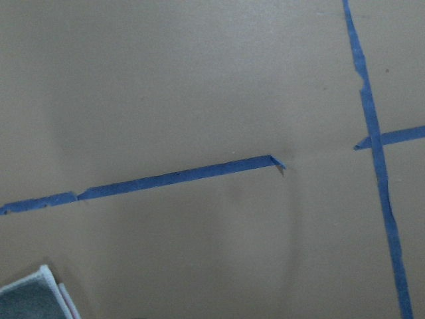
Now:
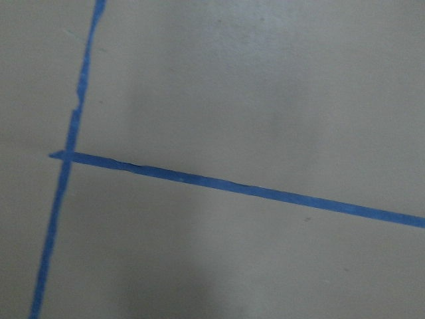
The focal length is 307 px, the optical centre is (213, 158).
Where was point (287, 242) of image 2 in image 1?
out of view
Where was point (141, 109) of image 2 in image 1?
out of view
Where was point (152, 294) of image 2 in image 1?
out of view
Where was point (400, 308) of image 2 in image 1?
out of view
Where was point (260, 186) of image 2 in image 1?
out of view
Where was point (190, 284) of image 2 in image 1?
out of view
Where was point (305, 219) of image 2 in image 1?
out of view
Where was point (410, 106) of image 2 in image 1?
out of view
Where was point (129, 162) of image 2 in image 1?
out of view
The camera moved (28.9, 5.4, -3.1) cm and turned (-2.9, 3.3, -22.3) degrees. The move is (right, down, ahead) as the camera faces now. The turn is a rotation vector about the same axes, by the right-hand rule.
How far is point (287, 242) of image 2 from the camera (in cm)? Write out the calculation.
Same point in image 1: out of view, so can't triangulate
Depth ≈ 31.7 cm
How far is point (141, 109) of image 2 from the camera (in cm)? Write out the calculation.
Same point in image 1: out of view, so can't triangulate
Depth ≈ 31.1 cm
